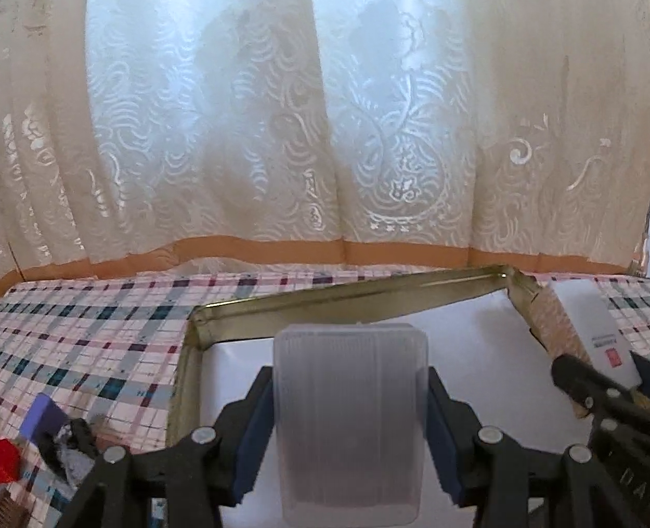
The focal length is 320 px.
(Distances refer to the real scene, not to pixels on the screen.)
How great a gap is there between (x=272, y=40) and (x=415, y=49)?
129 millimetres

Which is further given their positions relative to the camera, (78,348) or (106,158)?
(106,158)

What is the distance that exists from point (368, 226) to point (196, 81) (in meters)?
0.26

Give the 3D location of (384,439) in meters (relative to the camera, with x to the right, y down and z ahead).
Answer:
(0.019, 0.059, 0.094)

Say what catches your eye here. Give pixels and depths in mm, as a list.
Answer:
- translucent ribbed plastic case [350,422]: 97 mm
- gold-rimmed tray [346,292]: 254 mm
- cream curtain [303,120]: 281 mm

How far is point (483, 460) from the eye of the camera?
6.3 centimetres

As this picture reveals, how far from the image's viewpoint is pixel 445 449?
0.239 feet

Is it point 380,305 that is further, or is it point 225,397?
point 380,305

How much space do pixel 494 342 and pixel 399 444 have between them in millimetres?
188

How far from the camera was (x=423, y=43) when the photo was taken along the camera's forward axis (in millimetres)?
233

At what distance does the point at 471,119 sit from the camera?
270 millimetres

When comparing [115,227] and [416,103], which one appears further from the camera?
[115,227]

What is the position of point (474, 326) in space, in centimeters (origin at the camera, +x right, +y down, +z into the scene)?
(13.1, 5.4, 25.4)

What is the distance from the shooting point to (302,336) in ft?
0.35

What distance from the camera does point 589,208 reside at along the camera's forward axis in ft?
0.96

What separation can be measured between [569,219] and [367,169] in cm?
26.0

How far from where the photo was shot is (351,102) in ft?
0.92

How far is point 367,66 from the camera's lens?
0.26 metres
